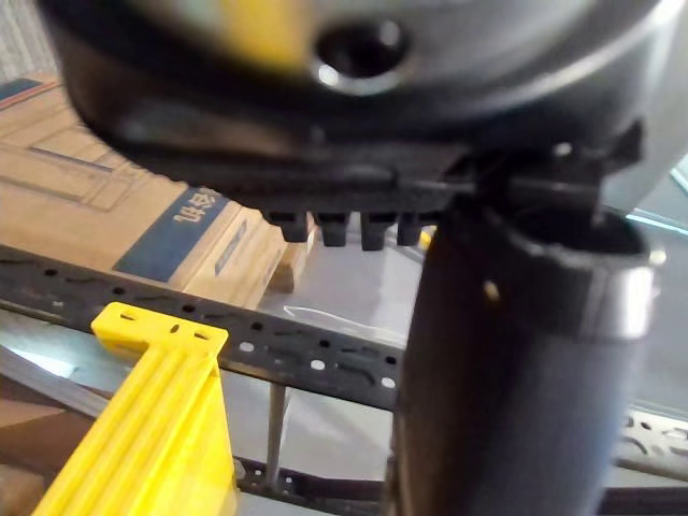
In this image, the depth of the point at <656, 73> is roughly 1.8in.
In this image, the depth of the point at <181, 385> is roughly 9.5in.
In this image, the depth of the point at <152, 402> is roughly 9.0in.
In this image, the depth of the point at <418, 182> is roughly 2.2in.
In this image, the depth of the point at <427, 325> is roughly 2.4in.
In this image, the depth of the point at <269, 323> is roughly 11.6in.
